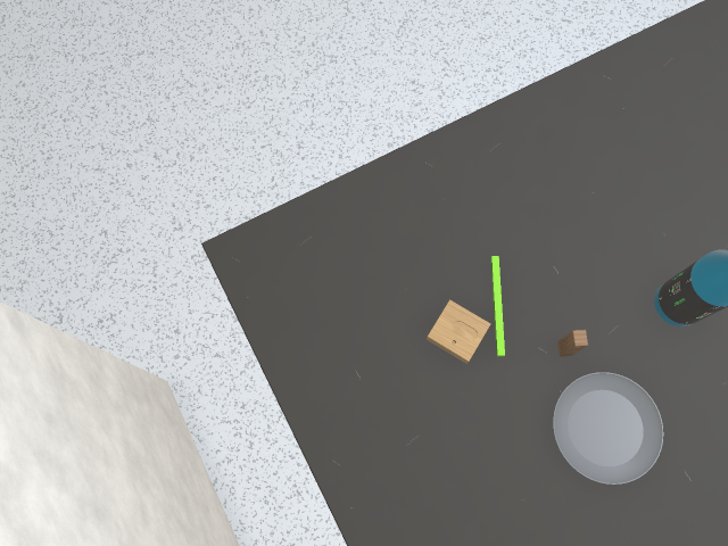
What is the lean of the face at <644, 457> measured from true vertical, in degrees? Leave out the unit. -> 65
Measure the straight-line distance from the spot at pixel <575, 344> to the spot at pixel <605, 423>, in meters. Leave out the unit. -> 0.128
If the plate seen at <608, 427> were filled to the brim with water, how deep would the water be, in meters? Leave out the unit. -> 0.011
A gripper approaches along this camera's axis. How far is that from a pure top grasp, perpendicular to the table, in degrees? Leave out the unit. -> 17
